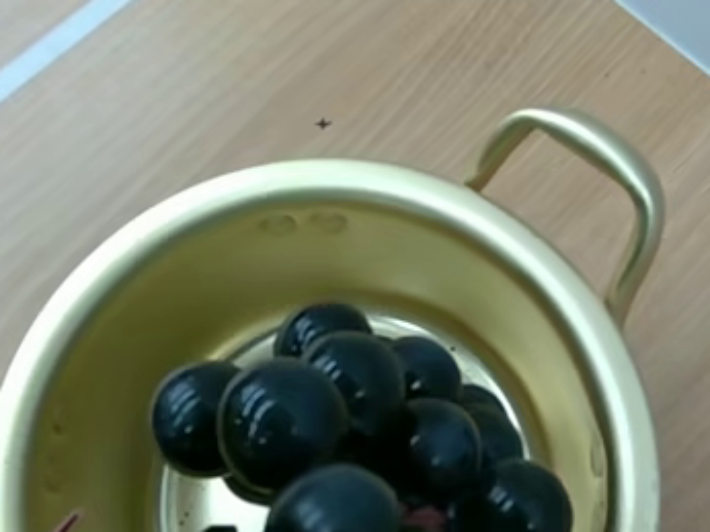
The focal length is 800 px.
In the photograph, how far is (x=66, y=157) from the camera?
1.030ft

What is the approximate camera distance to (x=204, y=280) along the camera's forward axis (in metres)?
0.230

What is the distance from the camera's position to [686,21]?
0.984 feet

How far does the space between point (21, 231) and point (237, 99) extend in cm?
9.4

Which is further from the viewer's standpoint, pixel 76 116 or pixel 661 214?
pixel 76 116

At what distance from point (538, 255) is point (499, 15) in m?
0.150

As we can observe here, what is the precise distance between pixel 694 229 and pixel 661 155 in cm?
3.1

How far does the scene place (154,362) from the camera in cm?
23.5

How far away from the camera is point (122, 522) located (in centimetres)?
23.6

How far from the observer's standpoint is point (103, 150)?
1.027 ft

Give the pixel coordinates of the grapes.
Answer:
(347, 463)

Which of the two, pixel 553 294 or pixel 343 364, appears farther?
pixel 553 294

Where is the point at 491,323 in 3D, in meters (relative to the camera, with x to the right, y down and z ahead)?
(0.036, 0.015, 0.209)

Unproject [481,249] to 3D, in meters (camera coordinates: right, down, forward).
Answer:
(0.033, -0.004, 0.206)

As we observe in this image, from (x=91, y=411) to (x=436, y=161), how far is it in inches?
5.88

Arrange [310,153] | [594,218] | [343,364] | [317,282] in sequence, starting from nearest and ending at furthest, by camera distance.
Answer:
[343,364] → [317,282] → [594,218] → [310,153]

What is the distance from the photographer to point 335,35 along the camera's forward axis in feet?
1.054

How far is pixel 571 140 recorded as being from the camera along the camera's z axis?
19.3 centimetres
